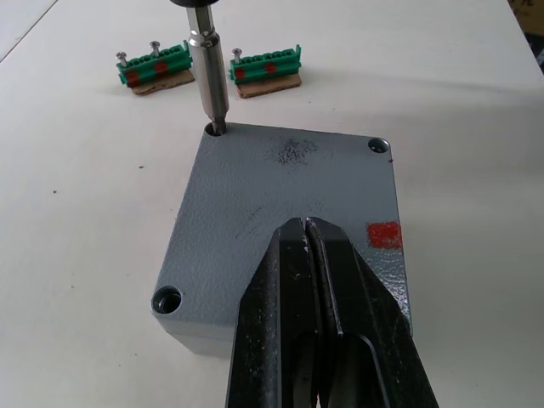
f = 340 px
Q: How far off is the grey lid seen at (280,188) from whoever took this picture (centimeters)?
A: The grey lid seen at (280,188) sits about 11.7 cm away.
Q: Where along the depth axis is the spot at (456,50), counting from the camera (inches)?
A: Somewhere near 10.2 in.
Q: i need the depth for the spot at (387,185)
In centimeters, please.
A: About 12.0 cm.
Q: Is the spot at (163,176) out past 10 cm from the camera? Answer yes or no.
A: Yes.
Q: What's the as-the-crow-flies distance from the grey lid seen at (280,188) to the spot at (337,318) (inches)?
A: It's about 2.5 in.
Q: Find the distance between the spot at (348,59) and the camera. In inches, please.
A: I'd estimate 9.7 in.
